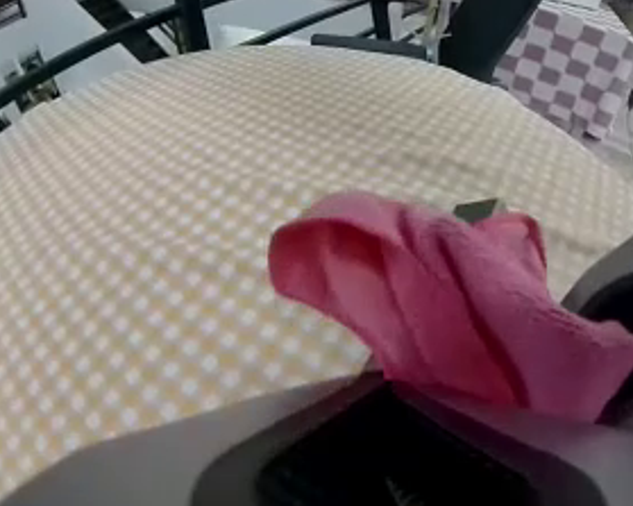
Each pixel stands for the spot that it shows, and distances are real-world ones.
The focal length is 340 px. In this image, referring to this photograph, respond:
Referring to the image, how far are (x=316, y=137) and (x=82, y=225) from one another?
27.0 centimetres

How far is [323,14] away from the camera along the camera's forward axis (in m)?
1.21

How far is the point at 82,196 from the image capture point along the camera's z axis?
357 millimetres

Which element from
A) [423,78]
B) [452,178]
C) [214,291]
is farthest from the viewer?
[423,78]

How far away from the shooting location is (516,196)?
1.044ft

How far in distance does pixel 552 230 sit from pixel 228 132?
1.252 ft

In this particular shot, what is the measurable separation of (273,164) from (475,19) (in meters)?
0.90

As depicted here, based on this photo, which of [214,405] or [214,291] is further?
[214,291]

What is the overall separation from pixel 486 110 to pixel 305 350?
1.353 feet

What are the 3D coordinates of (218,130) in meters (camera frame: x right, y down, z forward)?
(-0.123, -0.147, 0.404)

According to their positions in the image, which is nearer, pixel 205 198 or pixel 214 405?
pixel 214 405

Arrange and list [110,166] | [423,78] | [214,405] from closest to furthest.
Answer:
1. [214,405]
2. [110,166]
3. [423,78]

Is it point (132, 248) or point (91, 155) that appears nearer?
point (132, 248)

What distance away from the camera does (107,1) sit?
5115 mm

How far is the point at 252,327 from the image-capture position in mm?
261

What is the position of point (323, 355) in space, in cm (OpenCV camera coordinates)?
(0.4, 7.4, 24.6)

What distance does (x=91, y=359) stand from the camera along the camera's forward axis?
256mm

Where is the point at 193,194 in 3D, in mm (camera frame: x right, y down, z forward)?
(-125, -58, 342)

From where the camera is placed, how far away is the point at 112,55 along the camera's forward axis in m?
3.27

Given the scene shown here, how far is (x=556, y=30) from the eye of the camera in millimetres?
898

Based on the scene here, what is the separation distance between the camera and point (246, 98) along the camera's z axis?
446mm

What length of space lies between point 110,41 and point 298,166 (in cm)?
72.2

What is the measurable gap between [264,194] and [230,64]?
328 mm
